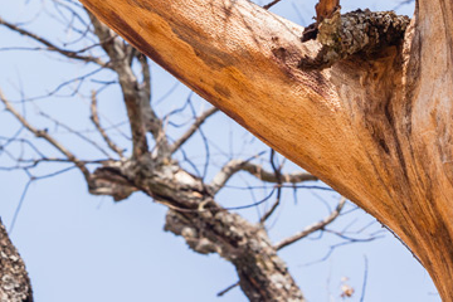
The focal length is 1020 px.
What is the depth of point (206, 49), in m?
1.359
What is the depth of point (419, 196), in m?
1.313
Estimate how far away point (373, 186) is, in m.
1.350
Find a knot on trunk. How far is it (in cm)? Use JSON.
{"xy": [352, 35], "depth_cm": 132.2}
